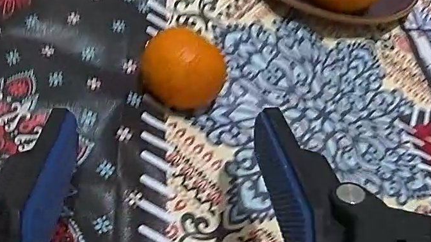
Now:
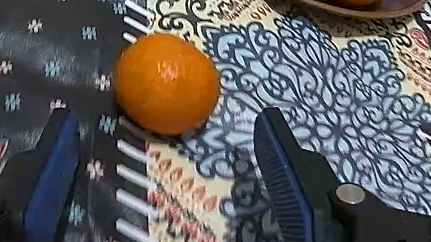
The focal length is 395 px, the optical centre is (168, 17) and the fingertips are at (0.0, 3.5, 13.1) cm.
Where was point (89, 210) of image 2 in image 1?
[119, 166]
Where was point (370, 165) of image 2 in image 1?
[351, 145]
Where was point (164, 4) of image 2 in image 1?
[180, 5]
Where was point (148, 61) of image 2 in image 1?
[167, 49]
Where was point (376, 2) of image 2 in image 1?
[362, 10]
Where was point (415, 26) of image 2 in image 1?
[399, 32]
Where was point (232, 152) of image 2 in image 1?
[235, 126]
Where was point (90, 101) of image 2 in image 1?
[119, 81]
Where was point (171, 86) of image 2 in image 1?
[188, 67]
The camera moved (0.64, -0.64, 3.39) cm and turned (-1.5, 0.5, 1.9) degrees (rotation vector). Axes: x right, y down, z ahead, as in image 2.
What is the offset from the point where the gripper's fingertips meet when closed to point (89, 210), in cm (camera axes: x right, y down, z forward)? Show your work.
Same point in image 1: (119, 166)
Lens distortion: too large to triangulate
Depth by eye: about 11.5 cm
Right of the camera: about -2.5 cm
Down from the camera: about 6.3 cm
From the fingertips = (right, down, depth) - fingertips = (-2.5, 6.3, 11.5) - (0.0, 3.5, 13.1) = (-2.5, 2.8, -1.6) cm
Would the fingertips close on that exact spot? no
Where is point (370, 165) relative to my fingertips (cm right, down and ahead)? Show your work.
Same point in image 1: (351, 145)
Lens distortion: too large to triangulate
Depth by eye: about 13.8 cm
Right of the camera: about 8.3 cm
Down from the camera: about 6.1 cm
From the fingertips = (right, down, depth) - fingertips = (8.3, 6.1, 13.8) - (0.0, 3.5, 13.1) = (8.3, 2.6, 0.7) cm
Would the fingertips close on that exact spot? no
